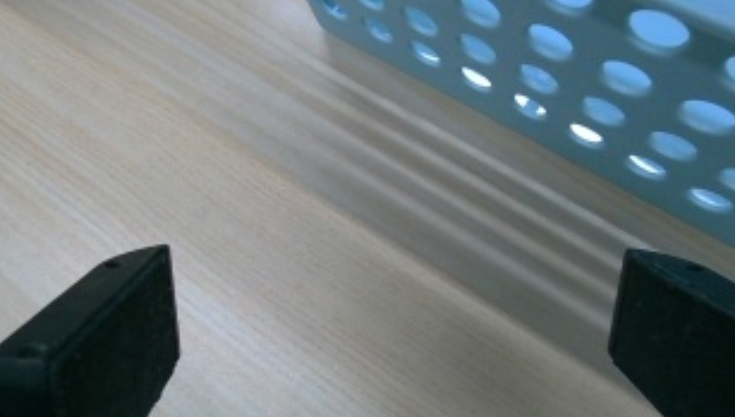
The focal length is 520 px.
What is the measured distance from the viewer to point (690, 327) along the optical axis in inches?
3.07

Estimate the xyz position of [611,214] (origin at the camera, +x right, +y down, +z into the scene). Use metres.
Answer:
(0.067, 0.002, 0.144)

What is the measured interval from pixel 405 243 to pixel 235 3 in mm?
102

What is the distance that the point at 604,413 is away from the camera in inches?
5.23

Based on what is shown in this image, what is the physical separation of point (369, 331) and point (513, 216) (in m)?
0.05

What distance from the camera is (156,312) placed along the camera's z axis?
8.5cm

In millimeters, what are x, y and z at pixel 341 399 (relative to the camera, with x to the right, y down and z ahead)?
(-7, 54, 143)

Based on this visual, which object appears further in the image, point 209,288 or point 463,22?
point 209,288

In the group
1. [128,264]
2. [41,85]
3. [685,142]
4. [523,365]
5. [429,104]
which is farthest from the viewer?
[41,85]

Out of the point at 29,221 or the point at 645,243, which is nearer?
the point at 645,243

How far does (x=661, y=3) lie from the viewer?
0.249ft

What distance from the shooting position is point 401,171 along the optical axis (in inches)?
6.16

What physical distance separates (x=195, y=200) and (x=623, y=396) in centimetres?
13.5

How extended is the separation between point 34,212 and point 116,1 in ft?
0.27

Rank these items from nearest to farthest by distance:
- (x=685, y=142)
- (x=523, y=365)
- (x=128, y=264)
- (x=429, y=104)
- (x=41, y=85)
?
1. (x=128, y=264)
2. (x=685, y=142)
3. (x=523, y=365)
4. (x=429, y=104)
5. (x=41, y=85)

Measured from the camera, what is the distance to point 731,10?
7.2 cm

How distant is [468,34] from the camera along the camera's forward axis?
0.12m

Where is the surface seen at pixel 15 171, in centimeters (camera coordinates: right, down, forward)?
(-12.4, -1.3, 17.8)

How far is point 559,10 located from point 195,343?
0.423ft

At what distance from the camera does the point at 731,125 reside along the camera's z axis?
0.302ft

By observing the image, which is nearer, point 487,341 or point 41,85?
point 487,341

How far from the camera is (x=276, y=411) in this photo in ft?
0.48

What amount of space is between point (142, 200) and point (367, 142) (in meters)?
0.08
